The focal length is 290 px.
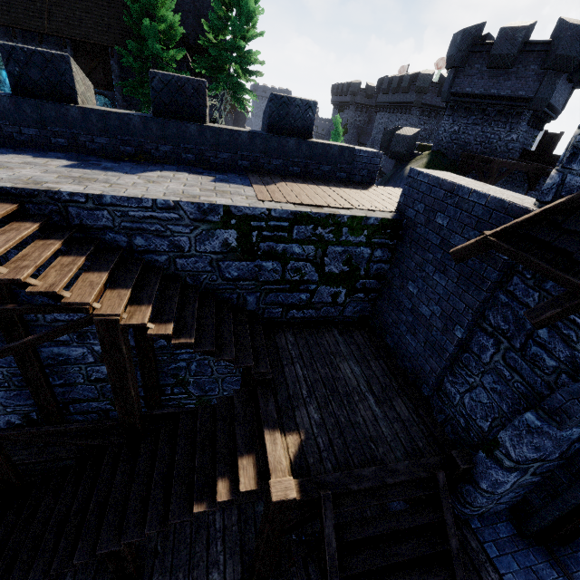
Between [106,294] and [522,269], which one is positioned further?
[106,294]

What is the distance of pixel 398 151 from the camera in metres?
22.3

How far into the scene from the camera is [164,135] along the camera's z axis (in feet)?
24.8

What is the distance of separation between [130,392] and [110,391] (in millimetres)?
2985

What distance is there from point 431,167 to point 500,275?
1817 cm

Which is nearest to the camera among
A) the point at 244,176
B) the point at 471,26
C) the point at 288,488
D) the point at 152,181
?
the point at 288,488

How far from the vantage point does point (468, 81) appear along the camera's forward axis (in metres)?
18.3

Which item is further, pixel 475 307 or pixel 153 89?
pixel 153 89

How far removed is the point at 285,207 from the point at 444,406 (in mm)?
4876

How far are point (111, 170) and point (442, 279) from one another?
718 centimetres

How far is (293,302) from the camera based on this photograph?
6.95 metres

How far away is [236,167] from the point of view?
27.3ft

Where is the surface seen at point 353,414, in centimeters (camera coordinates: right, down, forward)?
(116, 226, 527)

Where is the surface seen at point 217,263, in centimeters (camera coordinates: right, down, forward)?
(-151, -55, 600)

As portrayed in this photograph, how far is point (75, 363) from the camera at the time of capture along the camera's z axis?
21.6ft

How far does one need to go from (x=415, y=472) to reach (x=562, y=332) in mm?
2851

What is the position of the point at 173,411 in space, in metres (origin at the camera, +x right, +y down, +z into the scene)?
(-2.24, 2.35, 5.59)

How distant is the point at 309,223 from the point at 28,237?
16.5 ft

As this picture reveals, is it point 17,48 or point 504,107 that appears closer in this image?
point 17,48

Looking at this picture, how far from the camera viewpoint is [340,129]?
86.7ft

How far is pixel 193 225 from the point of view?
5.48 metres

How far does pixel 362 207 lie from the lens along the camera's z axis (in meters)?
6.71

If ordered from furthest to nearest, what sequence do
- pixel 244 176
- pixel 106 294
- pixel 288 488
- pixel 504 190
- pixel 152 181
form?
1. pixel 244 176
2. pixel 152 181
3. pixel 504 190
4. pixel 106 294
5. pixel 288 488
